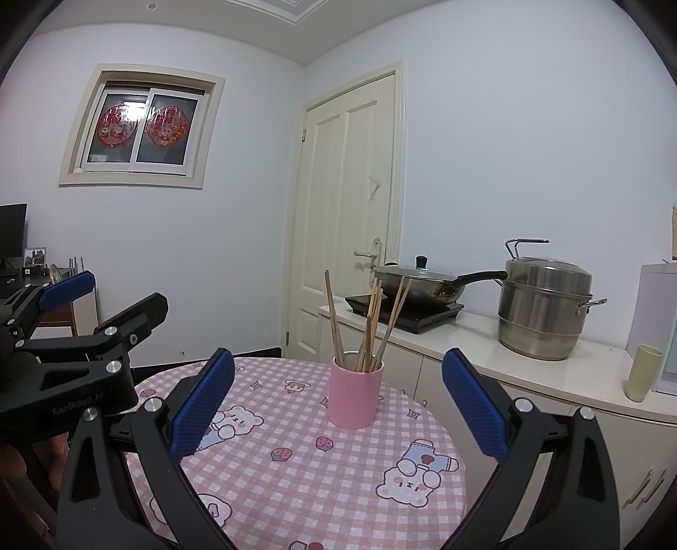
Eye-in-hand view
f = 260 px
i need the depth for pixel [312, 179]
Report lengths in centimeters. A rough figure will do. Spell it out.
one hundred sixty-eight centimetres

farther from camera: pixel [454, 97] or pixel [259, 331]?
pixel [259, 331]

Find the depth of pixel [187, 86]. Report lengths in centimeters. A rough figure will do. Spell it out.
one hundred twenty-five centimetres

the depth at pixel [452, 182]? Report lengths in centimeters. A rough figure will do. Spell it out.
ninety-eight centimetres

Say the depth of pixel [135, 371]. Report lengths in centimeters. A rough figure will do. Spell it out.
one hundred twenty-six centimetres

